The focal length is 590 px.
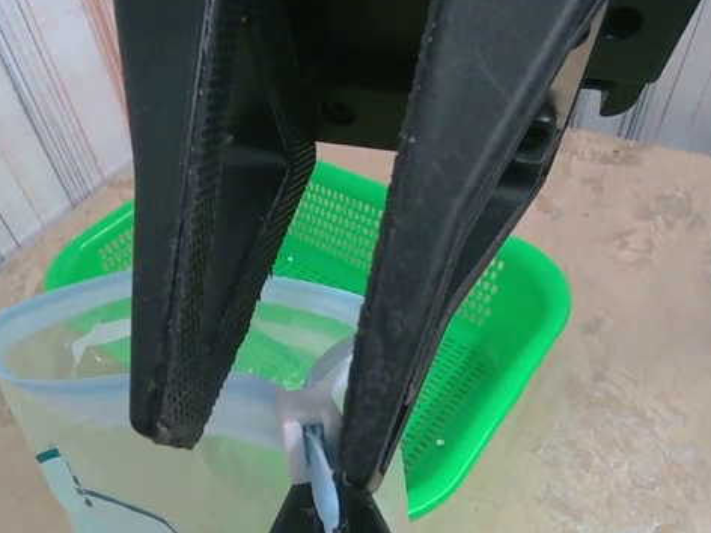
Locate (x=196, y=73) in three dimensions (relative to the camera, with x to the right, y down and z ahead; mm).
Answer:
(-20, -24, 73)

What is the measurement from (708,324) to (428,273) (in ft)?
1.799

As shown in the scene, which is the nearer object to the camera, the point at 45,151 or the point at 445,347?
the point at 445,347

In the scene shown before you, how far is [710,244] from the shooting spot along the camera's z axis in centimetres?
60.0

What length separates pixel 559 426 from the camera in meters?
0.458

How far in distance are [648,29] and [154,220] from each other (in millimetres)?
86

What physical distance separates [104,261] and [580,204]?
49.2cm

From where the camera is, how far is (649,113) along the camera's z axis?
77.3cm

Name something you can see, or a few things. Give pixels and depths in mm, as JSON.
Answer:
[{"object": "zipper", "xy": [321, 499], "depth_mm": 77}]

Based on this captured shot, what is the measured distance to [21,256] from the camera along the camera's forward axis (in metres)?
0.632

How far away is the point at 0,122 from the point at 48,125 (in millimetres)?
59

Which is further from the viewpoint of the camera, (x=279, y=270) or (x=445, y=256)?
(x=279, y=270)

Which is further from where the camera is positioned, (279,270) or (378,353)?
(279,270)

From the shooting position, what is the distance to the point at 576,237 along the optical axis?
615mm

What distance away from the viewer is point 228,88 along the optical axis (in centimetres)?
7.8

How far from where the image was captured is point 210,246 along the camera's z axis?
0.084m

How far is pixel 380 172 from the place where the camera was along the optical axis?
2.348 ft

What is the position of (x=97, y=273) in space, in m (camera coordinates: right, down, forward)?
(-0.227, 0.006, 0.502)
